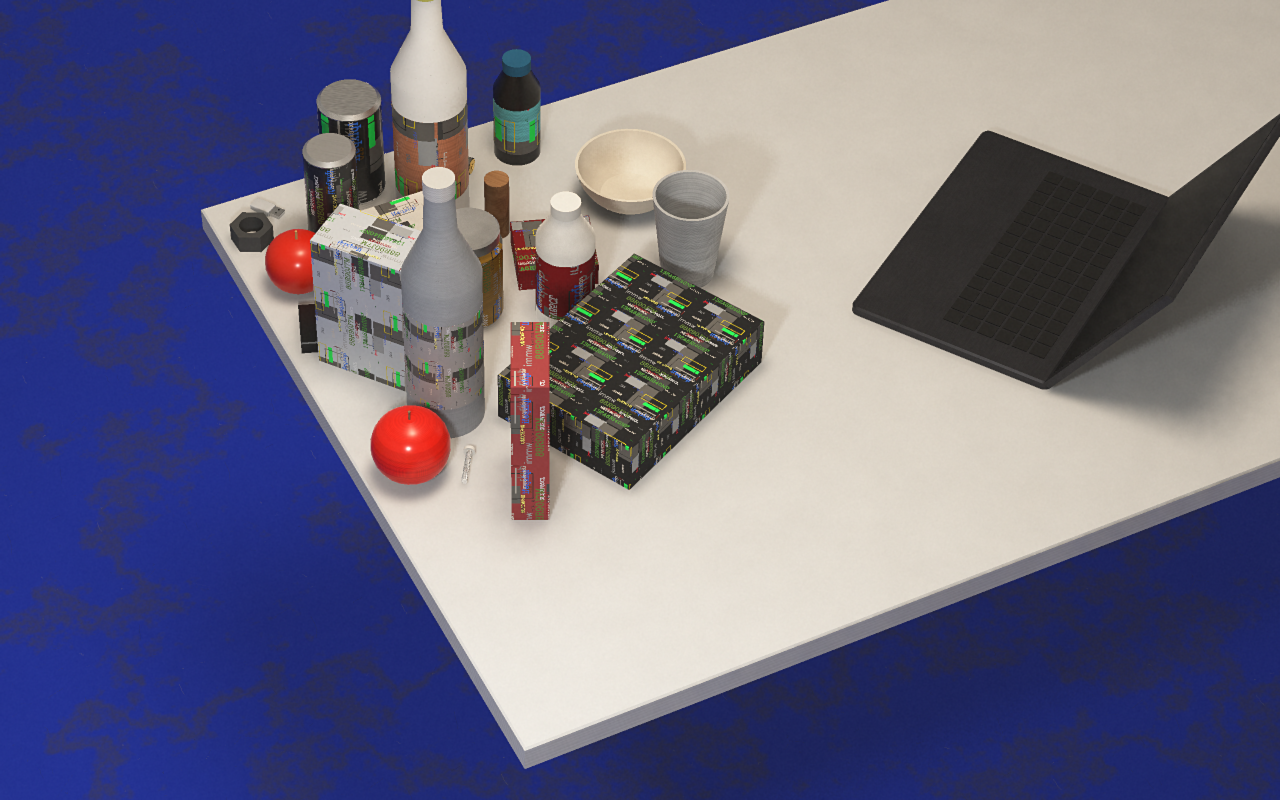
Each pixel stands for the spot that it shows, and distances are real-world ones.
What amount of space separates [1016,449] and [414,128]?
0.680 metres

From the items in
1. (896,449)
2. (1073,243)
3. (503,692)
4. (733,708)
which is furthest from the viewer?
(733,708)

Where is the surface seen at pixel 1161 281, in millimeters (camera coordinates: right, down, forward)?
(498, -113, 2823)

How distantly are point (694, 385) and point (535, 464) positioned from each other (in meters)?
0.196

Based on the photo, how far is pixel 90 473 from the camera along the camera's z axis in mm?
3823

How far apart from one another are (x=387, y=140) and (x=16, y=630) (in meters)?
1.019

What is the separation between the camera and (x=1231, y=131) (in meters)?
3.208

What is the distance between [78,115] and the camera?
4322 millimetres

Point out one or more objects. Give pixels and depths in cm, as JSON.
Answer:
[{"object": "bowl", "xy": [626, 168], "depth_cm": 312.8}, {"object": "bottle", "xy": [517, 110], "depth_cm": 308.5}]

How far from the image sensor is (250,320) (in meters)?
4.029

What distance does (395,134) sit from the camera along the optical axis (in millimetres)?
2993

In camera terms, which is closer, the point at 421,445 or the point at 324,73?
the point at 421,445

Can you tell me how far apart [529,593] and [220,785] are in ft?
2.940

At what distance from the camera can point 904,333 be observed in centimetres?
296.9

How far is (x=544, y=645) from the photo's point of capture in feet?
8.784

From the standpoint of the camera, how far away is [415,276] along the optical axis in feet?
8.936

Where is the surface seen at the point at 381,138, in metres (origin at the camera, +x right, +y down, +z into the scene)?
(-0.267, -0.270, 3.052)
